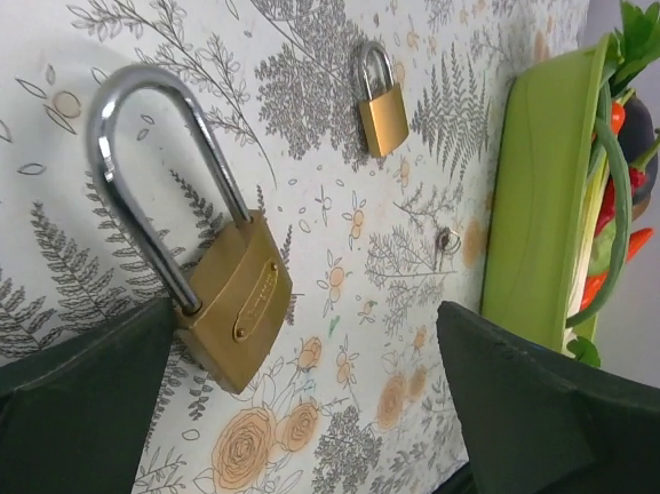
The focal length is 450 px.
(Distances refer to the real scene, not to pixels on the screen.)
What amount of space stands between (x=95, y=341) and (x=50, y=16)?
0.090 meters

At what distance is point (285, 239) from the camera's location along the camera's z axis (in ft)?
0.687

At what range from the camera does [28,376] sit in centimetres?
8.0

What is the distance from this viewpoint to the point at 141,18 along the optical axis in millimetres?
141

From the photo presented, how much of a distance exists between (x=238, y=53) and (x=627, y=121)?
0.492 m

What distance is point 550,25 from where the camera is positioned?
55.3 centimetres

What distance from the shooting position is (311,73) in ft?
0.692

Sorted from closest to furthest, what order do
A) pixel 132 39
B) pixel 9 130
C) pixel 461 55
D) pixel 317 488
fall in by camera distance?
pixel 9 130
pixel 132 39
pixel 317 488
pixel 461 55

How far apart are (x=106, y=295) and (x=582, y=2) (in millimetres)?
798

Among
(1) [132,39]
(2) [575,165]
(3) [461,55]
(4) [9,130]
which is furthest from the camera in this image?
(2) [575,165]

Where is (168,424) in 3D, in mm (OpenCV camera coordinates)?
(-62, 68, 167)

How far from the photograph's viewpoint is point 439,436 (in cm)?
41.2

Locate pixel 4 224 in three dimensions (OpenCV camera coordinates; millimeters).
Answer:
(-88, -6, 116)

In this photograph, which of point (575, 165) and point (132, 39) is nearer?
point (132, 39)

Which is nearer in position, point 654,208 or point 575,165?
point 575,165

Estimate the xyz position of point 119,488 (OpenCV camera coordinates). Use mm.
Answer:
(-52, 60, 107)

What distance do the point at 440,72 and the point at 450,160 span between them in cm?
6.7

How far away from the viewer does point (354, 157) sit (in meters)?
0.248

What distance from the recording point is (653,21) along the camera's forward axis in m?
0.389

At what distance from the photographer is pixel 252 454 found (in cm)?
20.7

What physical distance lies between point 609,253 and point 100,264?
1.827 ft

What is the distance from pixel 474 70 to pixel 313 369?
278 mm

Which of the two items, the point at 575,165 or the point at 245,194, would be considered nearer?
the point at 245,194
